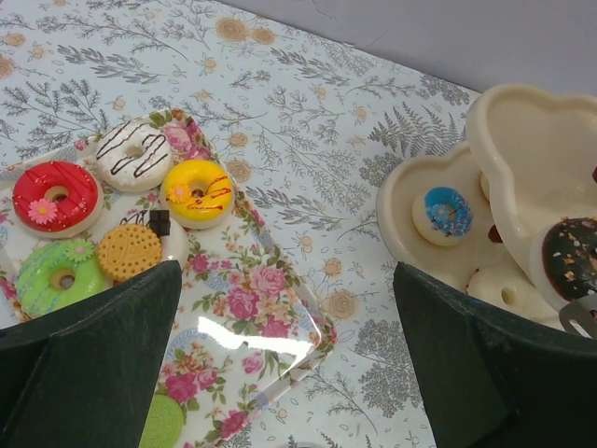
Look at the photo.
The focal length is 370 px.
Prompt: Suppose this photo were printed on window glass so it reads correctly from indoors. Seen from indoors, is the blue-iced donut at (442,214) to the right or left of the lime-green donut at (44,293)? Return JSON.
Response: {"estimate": "right"}

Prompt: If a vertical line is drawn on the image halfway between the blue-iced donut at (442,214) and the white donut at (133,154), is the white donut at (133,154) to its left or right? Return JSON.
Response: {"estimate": "left"}

